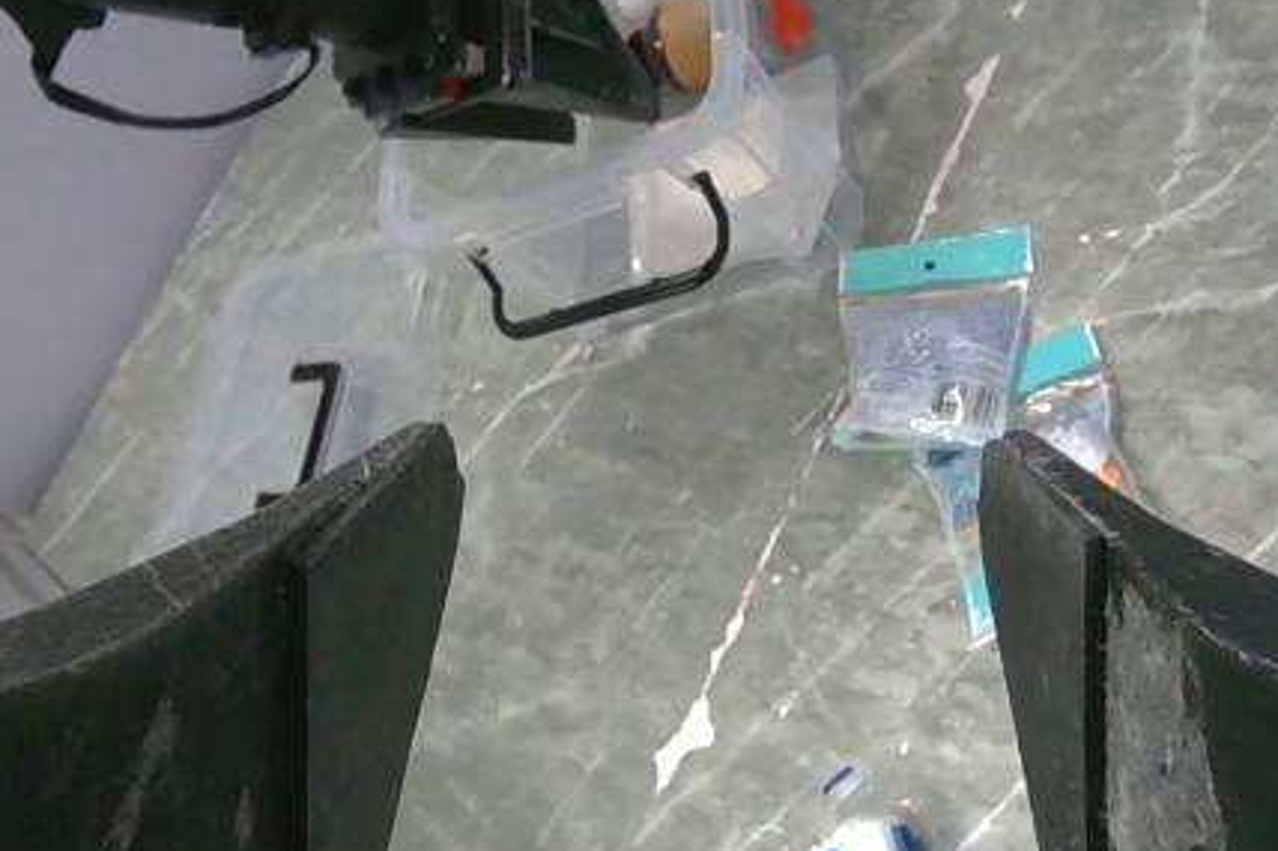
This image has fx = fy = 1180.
**Question:** What does the packet at (930, 309) measure across?
Options: 2.7 in | 5.6 in
**Answer:** 2.7 in

